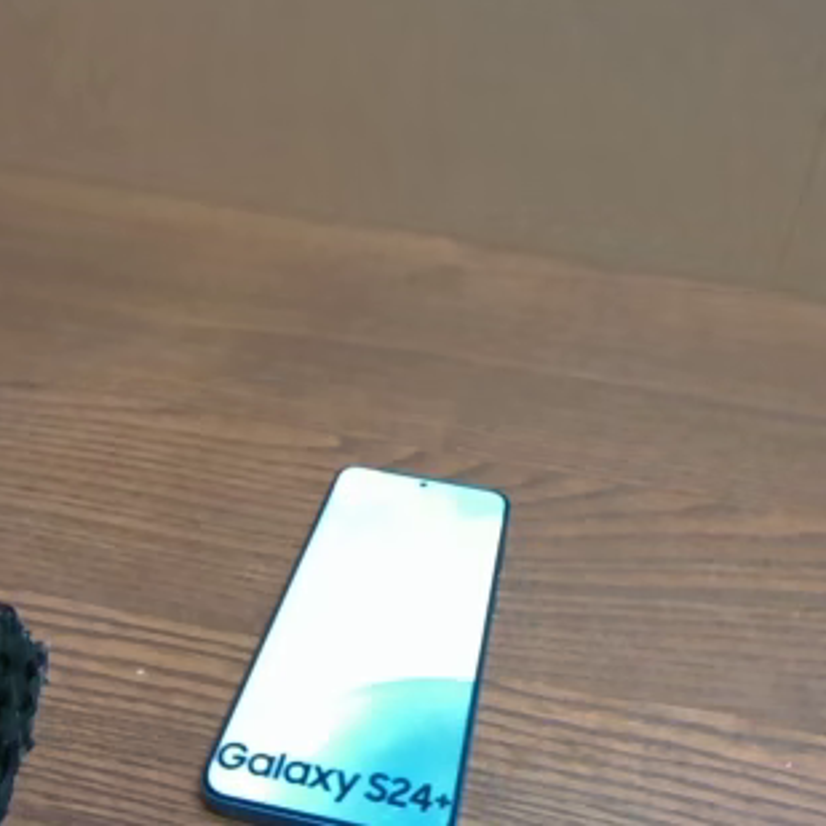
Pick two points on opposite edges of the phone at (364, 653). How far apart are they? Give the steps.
Real size: about 7.3 cm
Opposite edges: (266, 636), (479, 673)
Size in the image = sqrt((479 - 266)^2 + (673 - 636)^2) = 216 px
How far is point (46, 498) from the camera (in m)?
0.350
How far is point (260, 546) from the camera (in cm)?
34.1
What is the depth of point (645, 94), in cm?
56.9
